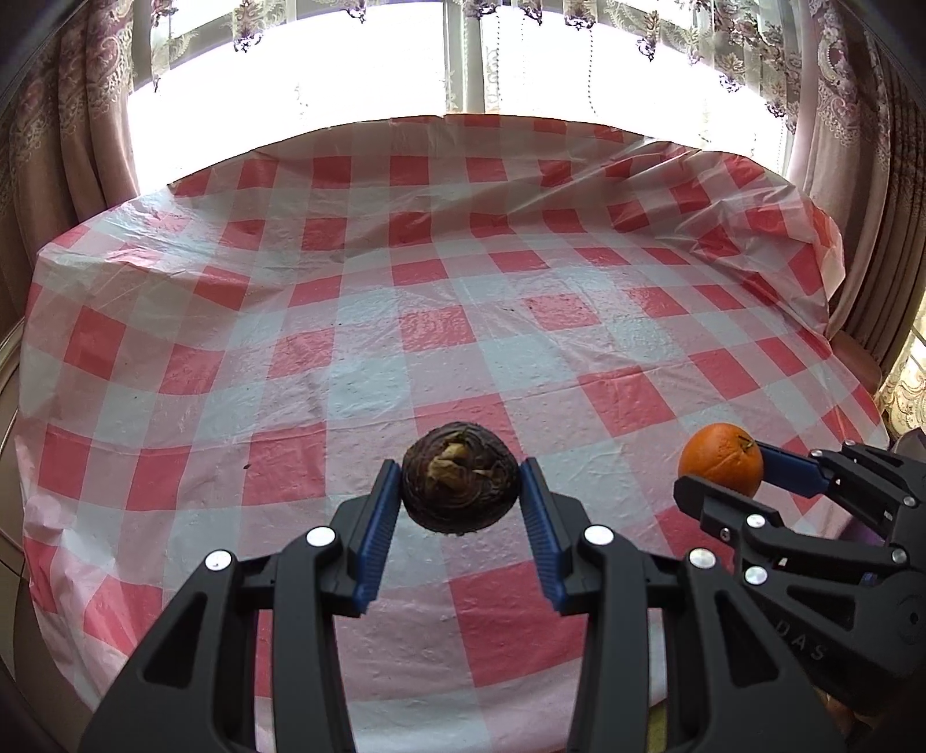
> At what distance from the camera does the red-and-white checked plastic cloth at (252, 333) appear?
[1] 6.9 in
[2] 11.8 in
[2]
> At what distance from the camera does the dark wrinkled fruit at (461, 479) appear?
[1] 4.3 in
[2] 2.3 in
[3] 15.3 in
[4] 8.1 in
[1]
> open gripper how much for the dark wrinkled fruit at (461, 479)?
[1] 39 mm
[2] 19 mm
[1]
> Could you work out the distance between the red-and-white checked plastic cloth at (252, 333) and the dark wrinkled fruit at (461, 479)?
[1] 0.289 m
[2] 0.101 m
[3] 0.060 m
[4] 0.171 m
[1]
